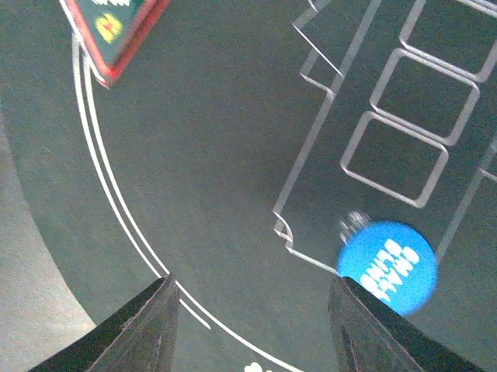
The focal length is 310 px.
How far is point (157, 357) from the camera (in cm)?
8.0
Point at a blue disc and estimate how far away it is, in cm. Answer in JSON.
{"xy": [389, 257], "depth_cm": 15.5}
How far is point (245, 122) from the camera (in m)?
0.159
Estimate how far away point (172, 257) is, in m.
0.164
